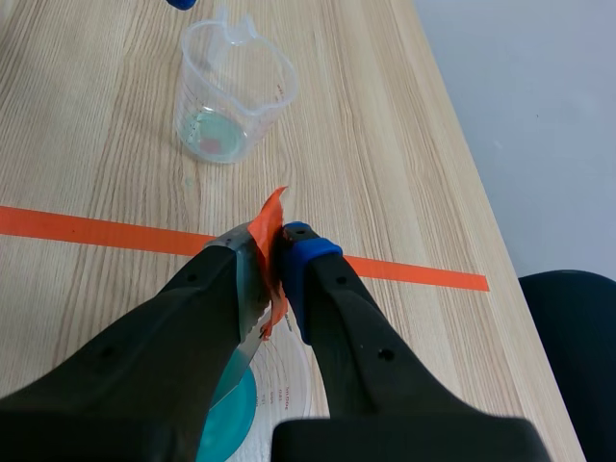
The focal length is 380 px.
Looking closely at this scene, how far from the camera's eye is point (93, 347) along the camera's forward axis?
2.45 inches

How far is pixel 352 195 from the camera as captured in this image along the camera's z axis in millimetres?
405

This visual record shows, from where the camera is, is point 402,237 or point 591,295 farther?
point 591,295

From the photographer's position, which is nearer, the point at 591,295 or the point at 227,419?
the point at 227,419

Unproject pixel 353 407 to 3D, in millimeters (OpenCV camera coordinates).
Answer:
(7, 32, 67)

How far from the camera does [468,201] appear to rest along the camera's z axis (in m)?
0.504

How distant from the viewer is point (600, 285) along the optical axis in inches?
17.91

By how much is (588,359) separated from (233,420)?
421mm

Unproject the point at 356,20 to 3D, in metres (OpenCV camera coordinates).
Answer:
(0.069, -0.336, 0.604)

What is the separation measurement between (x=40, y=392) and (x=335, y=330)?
0.169 ft

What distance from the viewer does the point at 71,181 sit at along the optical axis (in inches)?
10.76

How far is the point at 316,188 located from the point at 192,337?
318 mm

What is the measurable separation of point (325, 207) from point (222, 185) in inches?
4.10

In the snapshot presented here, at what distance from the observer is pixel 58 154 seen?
0.911 ft

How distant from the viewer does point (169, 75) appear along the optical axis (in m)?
0.365

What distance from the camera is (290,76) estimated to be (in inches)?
17.73

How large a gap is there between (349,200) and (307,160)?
0.203 feet

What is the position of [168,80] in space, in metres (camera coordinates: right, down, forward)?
(-0.140, -0.143, 0.361)

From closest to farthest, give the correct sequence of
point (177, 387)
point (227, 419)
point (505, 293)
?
1. point (177, 387)
2. point (227, 419)
3. point (505, 293)

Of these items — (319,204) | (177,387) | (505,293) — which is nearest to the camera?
(177,387)

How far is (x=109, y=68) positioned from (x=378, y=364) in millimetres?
374

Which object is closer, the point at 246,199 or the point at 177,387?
the point at 177,387

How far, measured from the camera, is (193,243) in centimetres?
29.4
